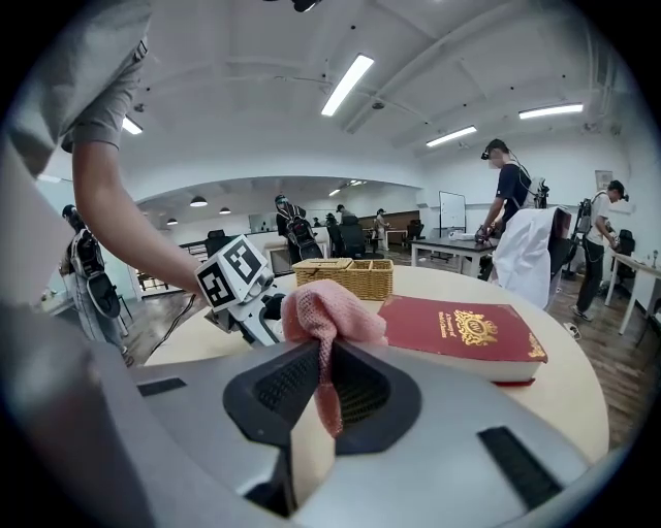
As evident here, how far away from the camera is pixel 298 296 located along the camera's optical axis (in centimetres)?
10.9

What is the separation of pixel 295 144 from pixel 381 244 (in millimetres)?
3958

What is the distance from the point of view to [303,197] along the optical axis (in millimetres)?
4898

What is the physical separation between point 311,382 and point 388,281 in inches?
14.29

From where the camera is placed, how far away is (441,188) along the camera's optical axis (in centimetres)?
384.7

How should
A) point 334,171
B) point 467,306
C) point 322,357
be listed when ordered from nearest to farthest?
point 322,357 < point 467,306 < point 334,171

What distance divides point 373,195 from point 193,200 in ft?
19.163

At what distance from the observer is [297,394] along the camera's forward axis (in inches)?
3.07

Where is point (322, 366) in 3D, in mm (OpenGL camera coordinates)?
(-5, -74, -99)

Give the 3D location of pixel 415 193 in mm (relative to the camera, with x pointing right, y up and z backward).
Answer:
(2966, 2389, -4744)

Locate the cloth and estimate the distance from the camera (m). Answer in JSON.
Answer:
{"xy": [332, 306], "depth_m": 0.103}

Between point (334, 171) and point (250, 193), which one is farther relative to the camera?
point (250, 193)

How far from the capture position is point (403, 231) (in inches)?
194.75

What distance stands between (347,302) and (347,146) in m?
4.345

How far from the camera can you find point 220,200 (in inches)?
156.54

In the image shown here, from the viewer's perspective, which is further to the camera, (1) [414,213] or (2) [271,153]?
(1) [414,213]

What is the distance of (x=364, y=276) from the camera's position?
42.9 cm

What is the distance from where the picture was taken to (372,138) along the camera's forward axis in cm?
346.6
